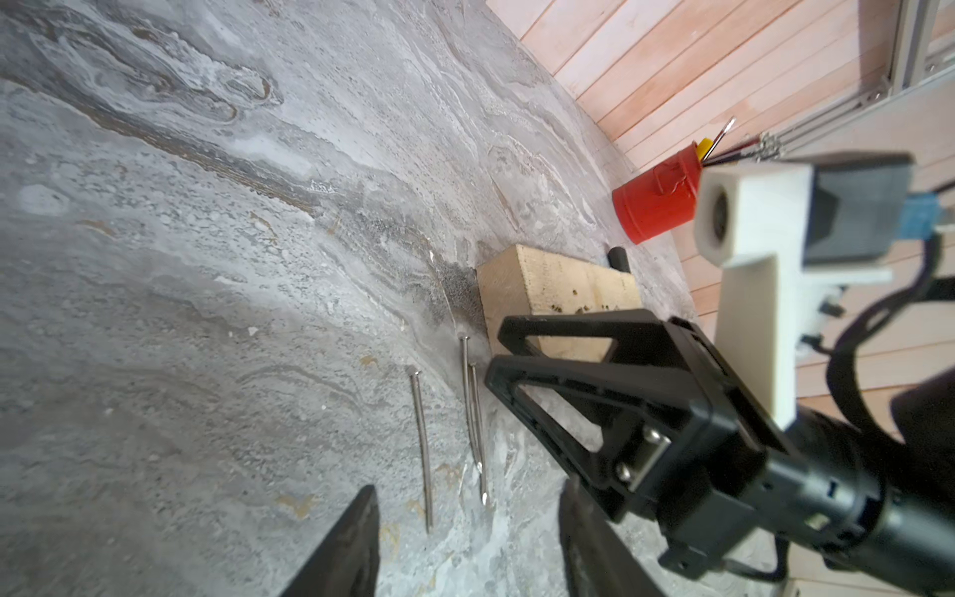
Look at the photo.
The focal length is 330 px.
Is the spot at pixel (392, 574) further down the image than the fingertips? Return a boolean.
True
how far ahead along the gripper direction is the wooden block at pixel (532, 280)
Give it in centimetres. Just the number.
13.5
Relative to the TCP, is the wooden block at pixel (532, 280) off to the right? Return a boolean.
True
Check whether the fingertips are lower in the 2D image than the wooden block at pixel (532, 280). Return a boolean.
True
